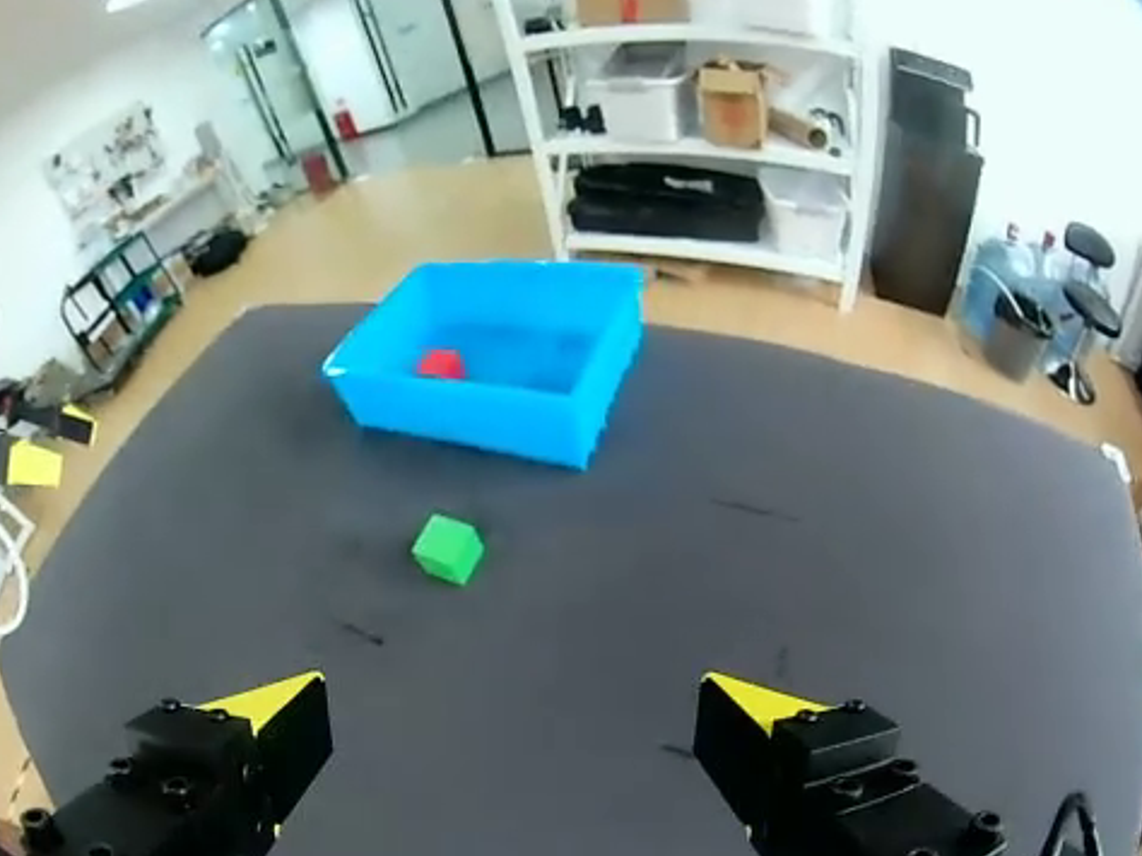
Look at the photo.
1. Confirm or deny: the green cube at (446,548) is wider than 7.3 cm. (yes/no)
No.
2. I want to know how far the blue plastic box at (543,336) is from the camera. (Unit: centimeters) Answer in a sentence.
The blue plastic box at (543,336) sits 46 cm from the camera.
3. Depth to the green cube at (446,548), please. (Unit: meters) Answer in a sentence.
The green cube at (446,548) is at a depth of 0.31 m.
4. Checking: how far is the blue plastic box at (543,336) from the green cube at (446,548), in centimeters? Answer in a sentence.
The distance from the blue plastic box at (543,336) to the green cube at (446,548) is 25 cm.
